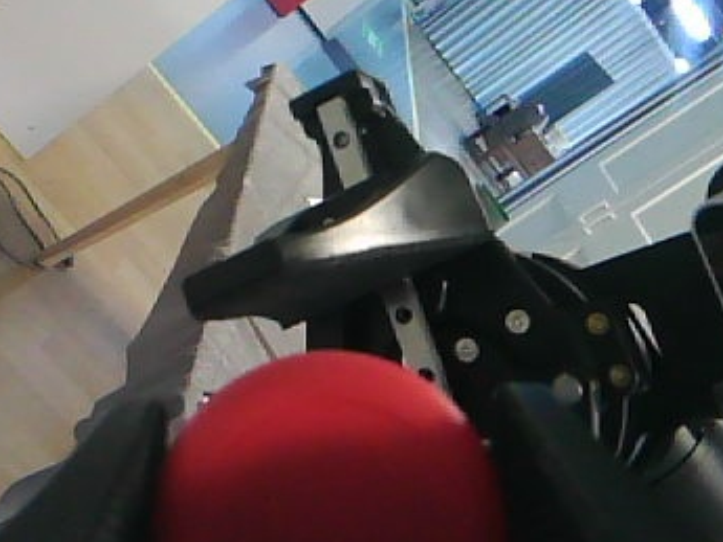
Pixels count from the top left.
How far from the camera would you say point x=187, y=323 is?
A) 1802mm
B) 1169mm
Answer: B) 1169mm
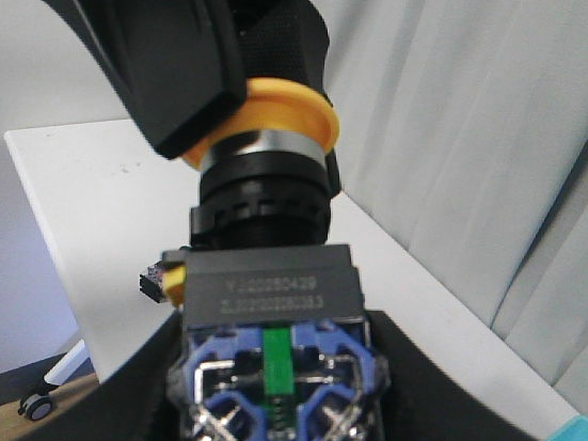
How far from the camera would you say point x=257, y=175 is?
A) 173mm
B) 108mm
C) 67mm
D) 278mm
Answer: B) 108mm
